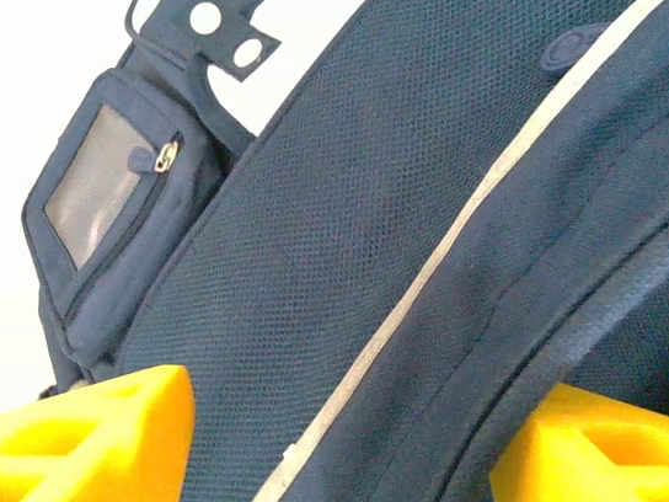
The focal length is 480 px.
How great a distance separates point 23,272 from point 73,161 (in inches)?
6.78

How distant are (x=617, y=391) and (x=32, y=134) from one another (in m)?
0.470

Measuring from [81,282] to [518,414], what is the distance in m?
0.222

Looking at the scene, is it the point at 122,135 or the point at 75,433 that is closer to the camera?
the point at 75,433

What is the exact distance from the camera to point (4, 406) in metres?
0.371

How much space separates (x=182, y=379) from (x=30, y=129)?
419 mm

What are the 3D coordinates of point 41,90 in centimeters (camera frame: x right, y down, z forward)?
(-24.3, -13.3, 39.1)

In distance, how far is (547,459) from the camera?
0.067m

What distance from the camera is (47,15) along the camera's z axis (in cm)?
35.1

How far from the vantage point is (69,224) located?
263mm

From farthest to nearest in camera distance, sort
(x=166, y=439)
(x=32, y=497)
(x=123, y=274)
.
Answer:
(x=123, y=274)
(x=166, y=439)
(x=32, y=497)

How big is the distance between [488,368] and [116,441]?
5.9 centimetres

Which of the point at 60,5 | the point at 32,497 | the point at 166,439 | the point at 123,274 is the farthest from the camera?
the point at 60,5

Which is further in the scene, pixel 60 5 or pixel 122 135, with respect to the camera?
pixel 60 5

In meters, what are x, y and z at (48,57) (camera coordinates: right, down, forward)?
(-0.227, -0.154, 0.374)

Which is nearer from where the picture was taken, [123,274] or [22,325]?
[123,274]

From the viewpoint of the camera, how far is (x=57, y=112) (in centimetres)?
41.4

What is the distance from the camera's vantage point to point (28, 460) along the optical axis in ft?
0.198

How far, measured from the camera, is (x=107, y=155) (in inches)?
10.11

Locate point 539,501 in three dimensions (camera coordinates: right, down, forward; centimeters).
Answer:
(3.0, 3.6, 7.0)

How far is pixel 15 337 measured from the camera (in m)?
0.382

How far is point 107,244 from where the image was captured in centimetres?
22.8
